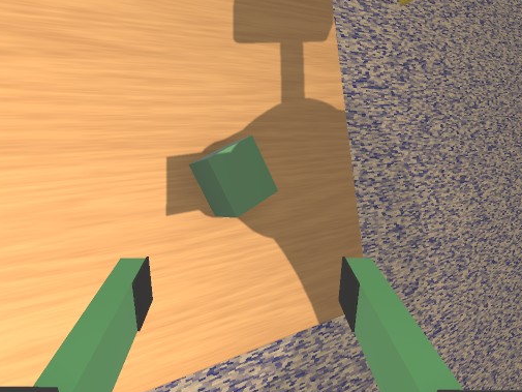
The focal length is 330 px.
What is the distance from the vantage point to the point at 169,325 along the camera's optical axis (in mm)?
291

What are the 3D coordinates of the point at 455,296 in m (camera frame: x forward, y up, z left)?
(2.070, -0.585, -1.134)

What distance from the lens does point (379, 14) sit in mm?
1807

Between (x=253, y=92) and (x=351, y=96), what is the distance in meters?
1.462

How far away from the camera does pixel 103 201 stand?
265 millimetres

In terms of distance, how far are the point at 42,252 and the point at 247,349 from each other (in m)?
0.206

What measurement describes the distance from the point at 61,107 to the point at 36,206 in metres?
0.080

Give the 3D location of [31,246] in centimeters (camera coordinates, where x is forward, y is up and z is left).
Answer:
(23.8, -3.8, 17.2)

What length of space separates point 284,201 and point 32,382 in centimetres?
26.2

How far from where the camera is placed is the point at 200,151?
0.310 meters

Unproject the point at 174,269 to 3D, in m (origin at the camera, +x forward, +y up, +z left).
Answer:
(0.295, -0.065, 0.078)

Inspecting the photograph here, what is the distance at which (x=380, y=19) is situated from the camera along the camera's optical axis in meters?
1.814

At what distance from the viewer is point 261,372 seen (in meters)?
1.365

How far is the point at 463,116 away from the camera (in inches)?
86.42

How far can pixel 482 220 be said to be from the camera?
225.7 cm

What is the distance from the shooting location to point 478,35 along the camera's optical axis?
91.71 inches
